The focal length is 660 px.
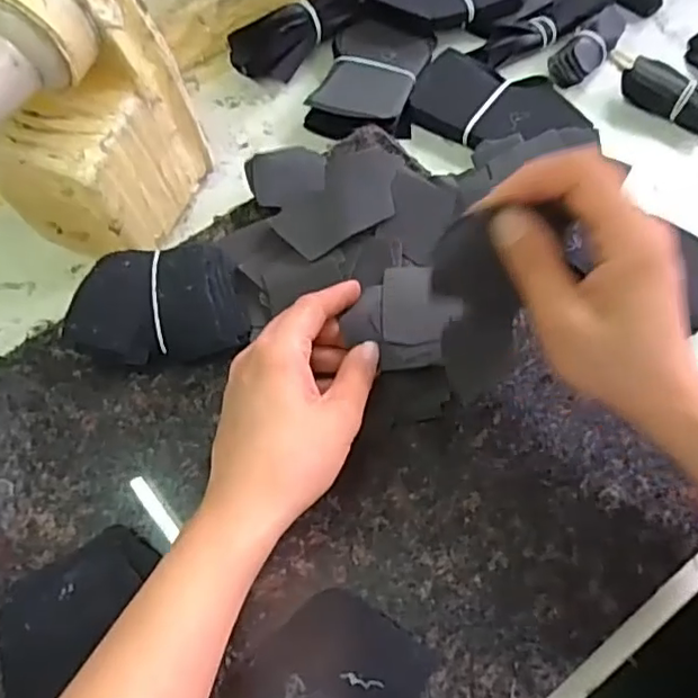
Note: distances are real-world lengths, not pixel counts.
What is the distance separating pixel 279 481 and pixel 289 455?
0.042 ft

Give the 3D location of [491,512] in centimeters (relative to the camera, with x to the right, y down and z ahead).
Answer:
(8.1, 9.3, 37.5)

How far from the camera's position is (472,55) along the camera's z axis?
1.748ft

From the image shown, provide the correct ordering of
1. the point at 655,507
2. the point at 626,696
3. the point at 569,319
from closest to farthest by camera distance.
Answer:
the point at 569,319 → the point at 655,507 → the point at 626,696

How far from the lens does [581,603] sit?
353mm

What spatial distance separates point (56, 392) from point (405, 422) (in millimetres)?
222

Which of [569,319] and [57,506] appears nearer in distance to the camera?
[569,319]

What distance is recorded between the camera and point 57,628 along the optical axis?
0.343 meters

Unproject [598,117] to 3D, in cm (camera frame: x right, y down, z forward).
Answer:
(19.4, -18.0, 51.3)

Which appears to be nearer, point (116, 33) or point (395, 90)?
point (116, 33)

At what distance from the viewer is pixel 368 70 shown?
1.739 feet

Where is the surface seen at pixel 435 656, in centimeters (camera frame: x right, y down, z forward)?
(4.5, 16.1, 34.5)

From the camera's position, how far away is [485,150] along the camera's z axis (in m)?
0.465

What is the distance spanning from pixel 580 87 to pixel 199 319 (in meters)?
0.364

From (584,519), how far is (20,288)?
16.33 inches

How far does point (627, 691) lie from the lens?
0.990 meters

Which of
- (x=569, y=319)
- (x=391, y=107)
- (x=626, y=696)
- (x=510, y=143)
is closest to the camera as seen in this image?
(x=569, y=319)

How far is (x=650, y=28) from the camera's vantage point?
0.578 metres

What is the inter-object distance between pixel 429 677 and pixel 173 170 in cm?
35.6

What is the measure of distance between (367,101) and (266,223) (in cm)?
14.3

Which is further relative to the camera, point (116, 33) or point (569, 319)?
point (116, 33)

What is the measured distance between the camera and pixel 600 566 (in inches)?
14.21

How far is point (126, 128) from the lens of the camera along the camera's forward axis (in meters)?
0.401
